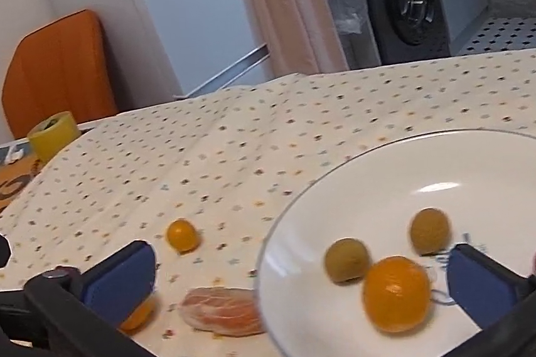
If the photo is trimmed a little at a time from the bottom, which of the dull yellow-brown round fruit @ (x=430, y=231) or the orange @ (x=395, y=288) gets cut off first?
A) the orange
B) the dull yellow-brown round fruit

A

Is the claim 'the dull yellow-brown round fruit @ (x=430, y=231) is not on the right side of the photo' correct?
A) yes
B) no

B

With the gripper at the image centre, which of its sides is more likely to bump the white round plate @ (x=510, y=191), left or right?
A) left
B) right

B

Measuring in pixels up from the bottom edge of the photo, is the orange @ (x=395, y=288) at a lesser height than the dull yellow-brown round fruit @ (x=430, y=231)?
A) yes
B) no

A

